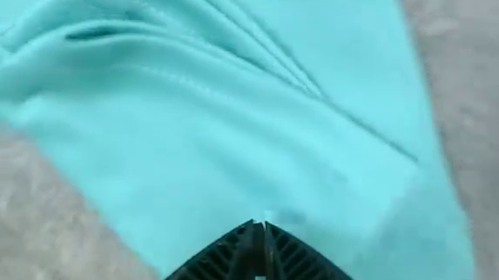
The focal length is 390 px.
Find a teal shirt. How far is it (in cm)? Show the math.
Pixel: (218, 119)
Edge pixels: (61, 170), (447, 170)
Span in the image = 447 − 61 = 386 px
True span ≈ 14.5 cm
Depth = focal length × true span ÷ span in the image = 390 × 14.5 ÷ 386 = 14.7 cm
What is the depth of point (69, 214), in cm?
15.4
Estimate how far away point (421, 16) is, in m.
0.129
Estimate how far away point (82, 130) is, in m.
0.140
